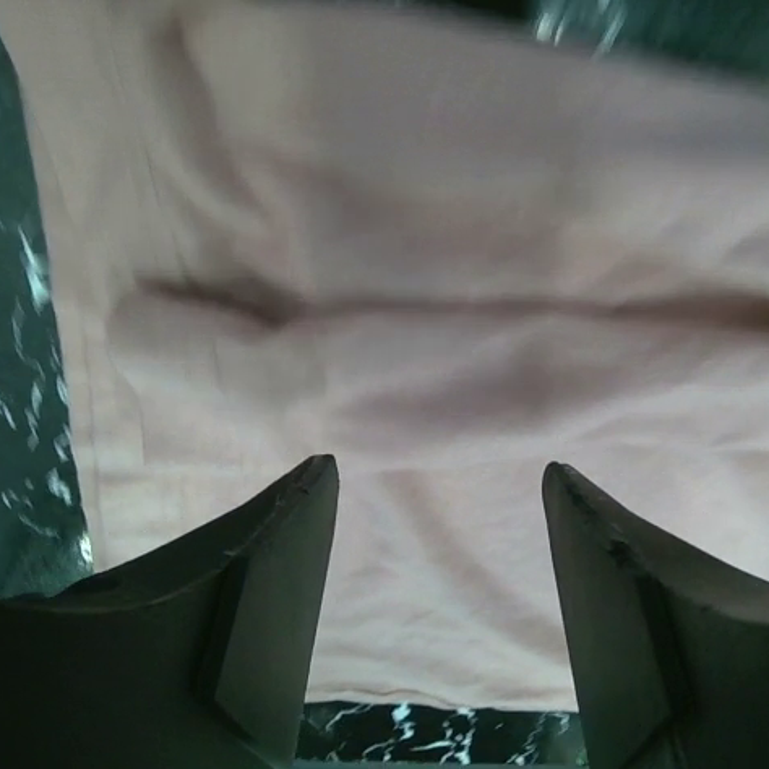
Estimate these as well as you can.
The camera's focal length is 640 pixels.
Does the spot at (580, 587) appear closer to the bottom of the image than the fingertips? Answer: Yes
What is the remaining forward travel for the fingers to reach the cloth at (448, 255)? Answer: Roughly 40mm
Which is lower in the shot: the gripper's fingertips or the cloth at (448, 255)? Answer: The gripper's fingertips
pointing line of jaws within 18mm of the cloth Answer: No
